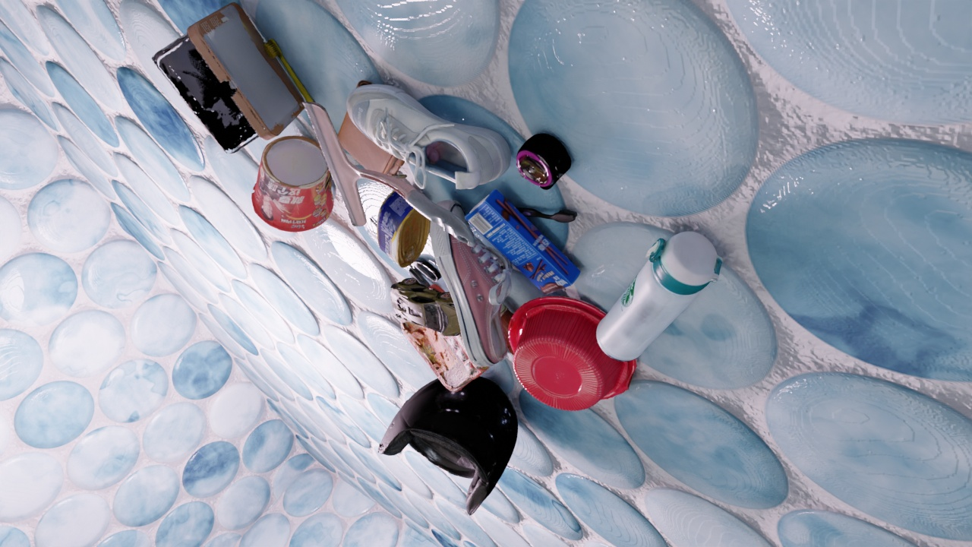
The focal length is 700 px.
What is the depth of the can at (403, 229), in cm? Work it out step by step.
Edge pixels: (379, 211), (423, 250)
True span across the line of sight ≈ 9.1 cm
Apparent span = sqrt((423 - 379)^2 + (250 - 211)^2) = 59 px
Depth = focal length * true span / apparent span = 700 * 9.1 / 59 = 108.0 cm
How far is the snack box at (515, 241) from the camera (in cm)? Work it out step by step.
Edge pixels: (477, 203), (571, 286)
True span across the line of sight ≈ 16.5 cm
Apparent span = sqrt((571 - 477)^2 + (286 - 203)^2) = 125 px
Depth = focal length * true span / apparent span = 700 * 16.5 / 125 = 92.4 cm
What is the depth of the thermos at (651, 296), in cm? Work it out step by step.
Edge pixels: (708, 239), (600, 348)
True span across the line of sight ≈ 17.6 cm
Apparent span = sqrt((708 - 600)^2 + (348 - 239)^2) = 153 px
Depth = focal length * true span / apparent span = 700 * 17.6 / 153 = 80.5 cm
